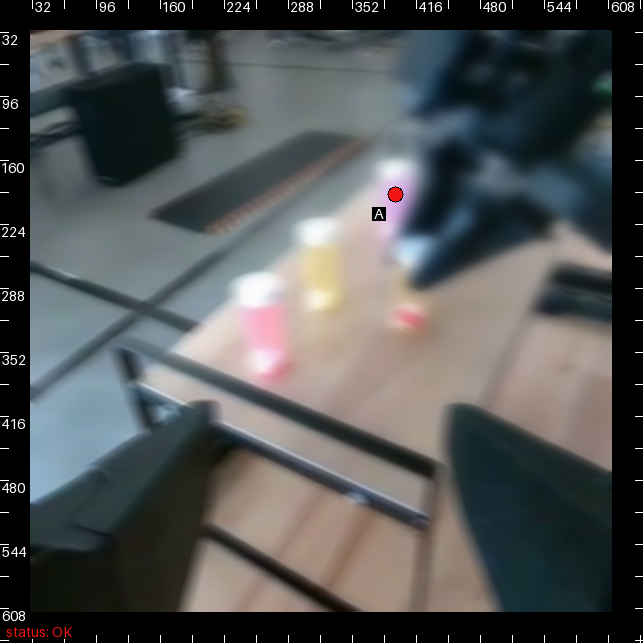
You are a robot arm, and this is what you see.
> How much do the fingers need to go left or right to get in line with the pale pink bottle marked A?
72 mm right
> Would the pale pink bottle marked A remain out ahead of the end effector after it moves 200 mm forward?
yes
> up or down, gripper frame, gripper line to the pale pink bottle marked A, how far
13 mm up
